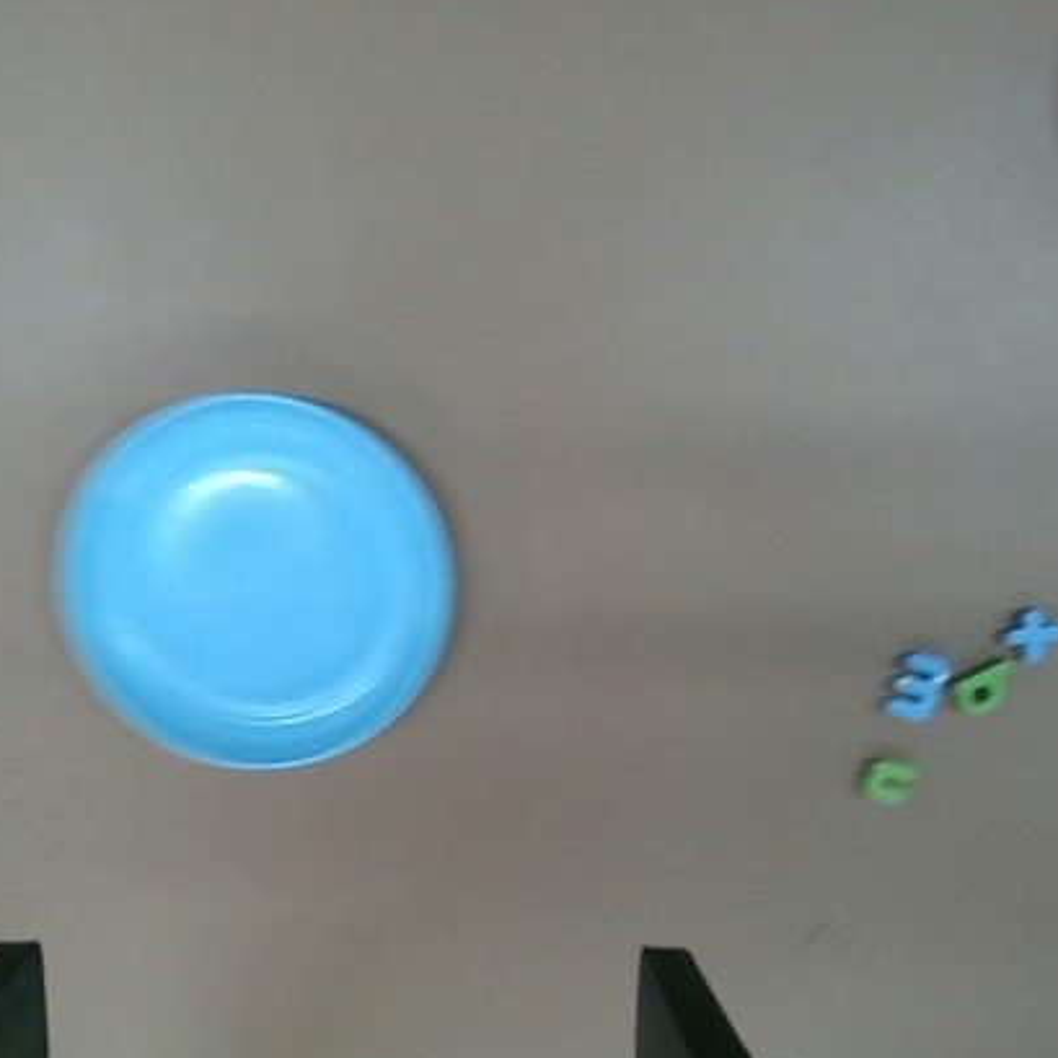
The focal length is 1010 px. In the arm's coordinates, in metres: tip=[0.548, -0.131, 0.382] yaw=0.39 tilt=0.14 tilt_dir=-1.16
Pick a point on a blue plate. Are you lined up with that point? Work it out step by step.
Blue plate: at (257, 580)
Going straight down, the gripper lands at: (382, 578)
Gap right in the image: about -0.067 m
Gap up in the image: about 0.000 m
Image right, in the arm's axes = (cos(yaw), sin(yaw)) = (cos(0.39), sin(0.39)) = (0.925, 0.380)
Image up, in the arm's axes = (-sin(yaw), cos(yaw)) = (-0.380, 0.925)
Move = gap right * image right + gap up * image up = -0.067 * (0.925, 0.380) + 0.000 * (-0.380, 0.925) = (-0.062, -0.025) m
New position = tip + move = (0.548, -0.131) + (-0.062, -0.025) = (0.486, -0.156) m
Distance to move = sqrt((-0.062)^2 + (-0.025)^2) = 0.067 m
Lined up (within 0.02 m)? 0.067 >= 0.02, so no
